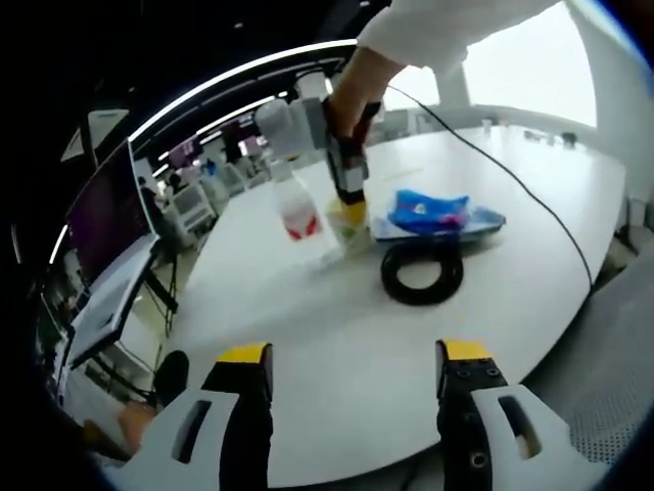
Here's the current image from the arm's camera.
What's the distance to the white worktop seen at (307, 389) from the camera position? Around 19.1 centimeters.
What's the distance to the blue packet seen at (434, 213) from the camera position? Around 32.9 centimeters.
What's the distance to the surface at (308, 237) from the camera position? Around 30.8 centimeters.
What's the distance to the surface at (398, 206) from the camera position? Around 36.1 centimeters.
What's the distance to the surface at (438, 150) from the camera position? Around 77.8 centimeters.
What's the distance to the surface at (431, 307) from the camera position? Around 23.6 centimeters.
